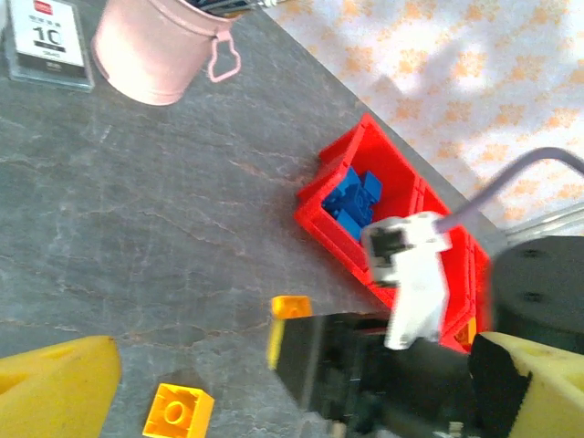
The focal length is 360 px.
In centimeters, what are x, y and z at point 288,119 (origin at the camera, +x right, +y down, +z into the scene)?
(0.2, -13.4, 48.3)

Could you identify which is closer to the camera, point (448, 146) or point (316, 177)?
point (316, 177)

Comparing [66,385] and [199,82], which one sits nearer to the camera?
[66,385]

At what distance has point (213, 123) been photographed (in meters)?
0.39

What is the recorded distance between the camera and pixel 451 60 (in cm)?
60.7

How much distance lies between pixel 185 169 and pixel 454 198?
633 mm

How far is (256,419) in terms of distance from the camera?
28.9 centimetres

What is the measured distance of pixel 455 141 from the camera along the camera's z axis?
73.7cm

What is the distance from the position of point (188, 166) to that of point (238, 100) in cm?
13.1

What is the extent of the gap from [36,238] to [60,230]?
1.6cm

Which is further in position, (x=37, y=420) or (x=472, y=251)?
(x=472, y=251)

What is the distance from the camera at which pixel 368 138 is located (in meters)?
0.47

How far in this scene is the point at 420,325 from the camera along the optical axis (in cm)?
18.5

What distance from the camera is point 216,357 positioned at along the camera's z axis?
288mm

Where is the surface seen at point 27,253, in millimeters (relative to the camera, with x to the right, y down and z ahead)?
(-170, 22, 233)

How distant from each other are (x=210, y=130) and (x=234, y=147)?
3.2 centimetres

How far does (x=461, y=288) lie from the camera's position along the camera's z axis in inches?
17.91

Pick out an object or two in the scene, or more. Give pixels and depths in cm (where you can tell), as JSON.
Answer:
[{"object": "bins", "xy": [315, 212], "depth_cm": 37.1}, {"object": "held brick", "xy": [290, 310]}]
